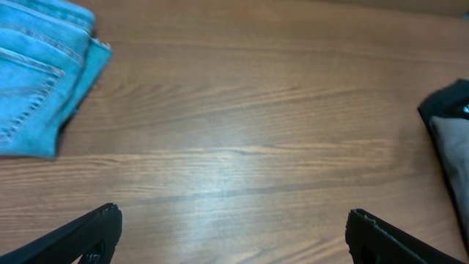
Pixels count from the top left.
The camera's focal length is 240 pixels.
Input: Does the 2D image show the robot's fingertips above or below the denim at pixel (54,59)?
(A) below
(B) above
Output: (A)
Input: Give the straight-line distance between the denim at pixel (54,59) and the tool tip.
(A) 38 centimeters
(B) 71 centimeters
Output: (A)
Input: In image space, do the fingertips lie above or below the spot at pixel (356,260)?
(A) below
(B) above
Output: (B)
